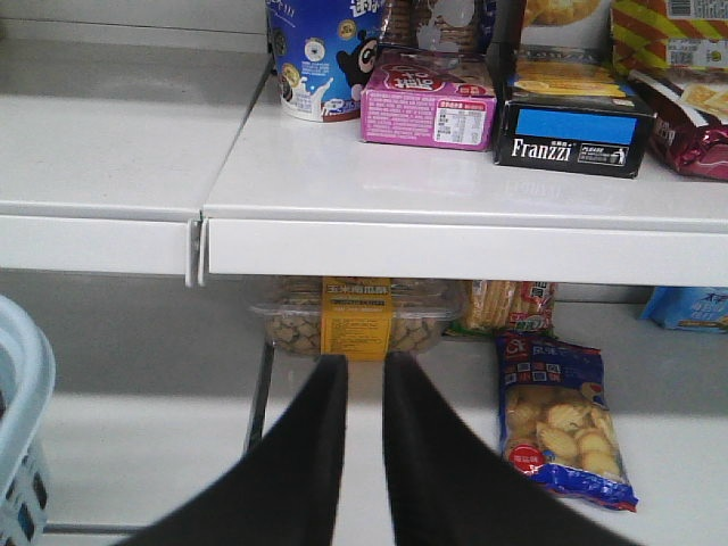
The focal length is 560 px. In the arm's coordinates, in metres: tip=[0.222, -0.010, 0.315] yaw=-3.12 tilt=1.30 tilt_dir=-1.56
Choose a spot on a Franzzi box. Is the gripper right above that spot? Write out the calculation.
Franzzi box: pixel (568, 121)
Spot straight below the gripper: (365, 396)
Offset right in the picture ≈ 0.121 m
Offset up in the picture ≈ 0.234 m
Picture right, in the arm's axes = (cos(yaw), sin(yaw)) = (cos(-3.12), sin(-3.12)) = (-1.000, -0.022)
Picture up, in the arm's axes = (-sin(yaw), cos(yaw)) = (0.022, -1.000)
Move = offset right · picture right + offset up · picture up = 0.121 · (-1.000, -0.022) + 0.234 · (0.022, -1.000) = (-0.116, -0.237) m
New position = tip + move = (0.222, -0.010) + (-0.116, -0.237) = (0.106, -0.247) m
Distance to move = √((-0.116)² + (-0.237)²) = 0.264 m
Lined up (within 0.02 m)? 0.264 ≥ 0.02, so no
